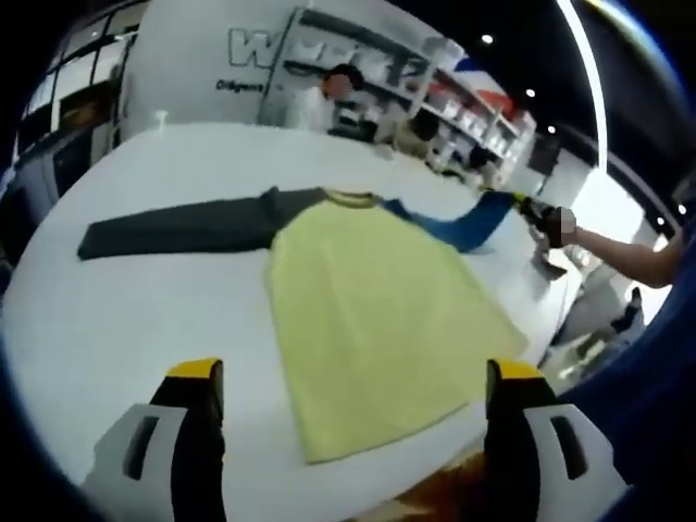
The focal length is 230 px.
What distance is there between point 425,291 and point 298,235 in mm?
204

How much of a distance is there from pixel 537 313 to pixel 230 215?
25.62 inches

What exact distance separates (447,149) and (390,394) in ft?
11.496

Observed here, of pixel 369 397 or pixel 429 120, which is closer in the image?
pixel 369 397

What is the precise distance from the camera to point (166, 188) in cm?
31.6

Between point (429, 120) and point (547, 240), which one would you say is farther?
point (429, 120)

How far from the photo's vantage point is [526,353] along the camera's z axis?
288 mm

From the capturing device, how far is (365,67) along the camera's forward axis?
5.611 ft

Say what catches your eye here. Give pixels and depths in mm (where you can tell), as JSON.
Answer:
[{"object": "white bench", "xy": [131, 315]}, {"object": "yellow garment", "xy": [381, 315], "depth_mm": 266}]

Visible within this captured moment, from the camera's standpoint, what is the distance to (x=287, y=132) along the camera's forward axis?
0.895 metres

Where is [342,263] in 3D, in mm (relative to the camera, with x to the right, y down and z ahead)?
(-16, 3, 315)

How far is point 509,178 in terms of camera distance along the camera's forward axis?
403.7cm

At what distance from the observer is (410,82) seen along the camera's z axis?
2356mm

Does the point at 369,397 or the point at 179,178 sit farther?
the point at 179,178

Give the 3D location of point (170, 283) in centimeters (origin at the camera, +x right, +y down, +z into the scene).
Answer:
(-20.2, 2.4, 19.5)

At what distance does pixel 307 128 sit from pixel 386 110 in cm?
207.3

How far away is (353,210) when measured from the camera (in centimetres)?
45.1

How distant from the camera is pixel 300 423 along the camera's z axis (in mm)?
148
